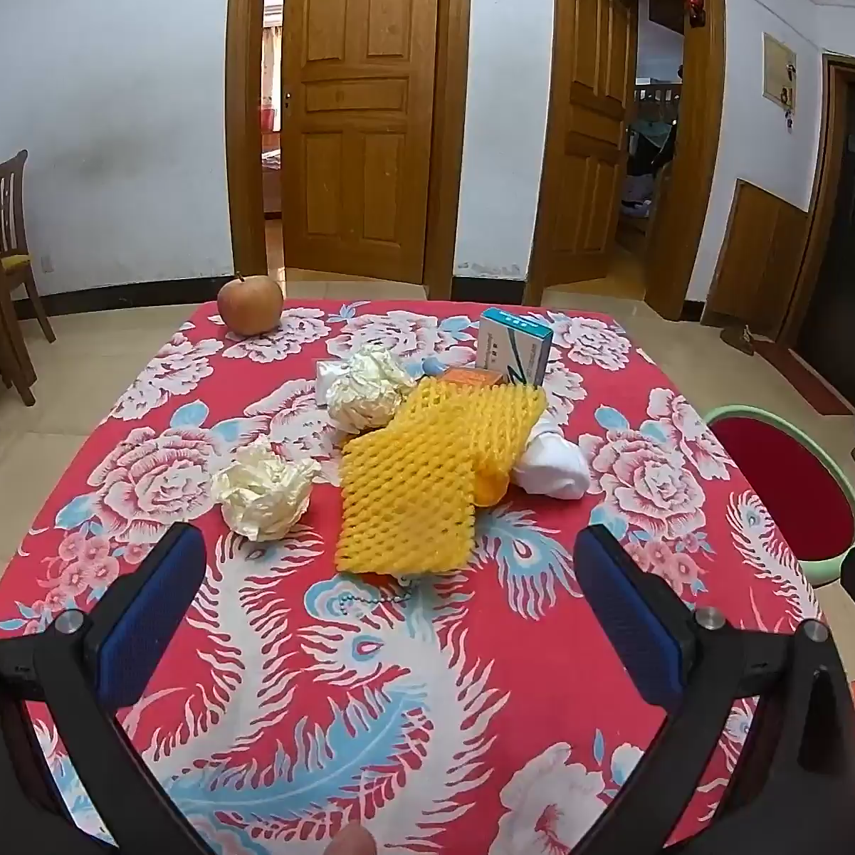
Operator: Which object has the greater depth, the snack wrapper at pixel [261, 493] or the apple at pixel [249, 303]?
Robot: apple
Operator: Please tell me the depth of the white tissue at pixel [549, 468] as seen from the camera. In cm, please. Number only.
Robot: 23.9
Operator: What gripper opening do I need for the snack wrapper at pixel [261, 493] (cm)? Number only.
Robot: 5.1
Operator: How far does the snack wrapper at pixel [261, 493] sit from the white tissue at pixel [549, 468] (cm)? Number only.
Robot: 16.2
